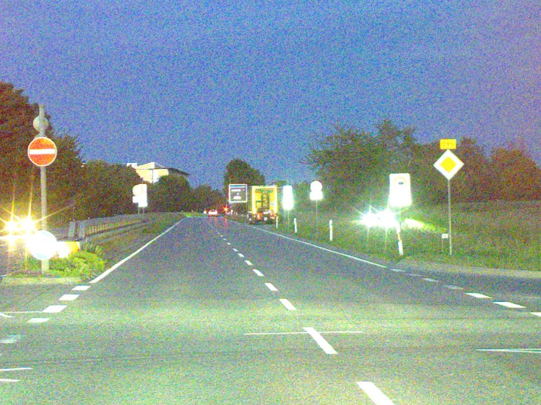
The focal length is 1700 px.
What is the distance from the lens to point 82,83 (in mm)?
34975

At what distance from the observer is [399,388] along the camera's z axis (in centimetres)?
1455

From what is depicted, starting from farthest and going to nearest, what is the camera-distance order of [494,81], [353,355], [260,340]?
[494,81] > [260,340] > [353,355]

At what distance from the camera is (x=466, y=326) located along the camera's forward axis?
22424mm

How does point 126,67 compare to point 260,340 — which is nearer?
point 260,340

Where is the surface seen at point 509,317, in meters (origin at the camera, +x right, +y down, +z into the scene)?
(3.45, 1.64, 24.61)

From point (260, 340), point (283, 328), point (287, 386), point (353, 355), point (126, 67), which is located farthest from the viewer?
point (126, 67)

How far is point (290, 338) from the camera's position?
2007 cm

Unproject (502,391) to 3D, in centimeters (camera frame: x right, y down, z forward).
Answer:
(195, 158, 1435)

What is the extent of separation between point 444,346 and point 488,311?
694 centimetres

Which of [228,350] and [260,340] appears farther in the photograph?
[260,340]

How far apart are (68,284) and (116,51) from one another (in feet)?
17.4

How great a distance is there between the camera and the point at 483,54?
4582 centimetres

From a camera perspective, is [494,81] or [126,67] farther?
[494,81]

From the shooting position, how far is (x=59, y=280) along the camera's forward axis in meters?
33.5

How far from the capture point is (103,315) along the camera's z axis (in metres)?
24.3

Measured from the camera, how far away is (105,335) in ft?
66.9

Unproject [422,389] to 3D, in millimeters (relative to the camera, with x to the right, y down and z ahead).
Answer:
(1289, 1582, 14465)

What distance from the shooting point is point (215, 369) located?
16.2 metres

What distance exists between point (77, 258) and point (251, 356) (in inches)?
842

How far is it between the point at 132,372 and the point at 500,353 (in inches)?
176

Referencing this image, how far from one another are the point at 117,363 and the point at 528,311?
10.4 metres

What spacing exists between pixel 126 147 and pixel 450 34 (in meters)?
13.9
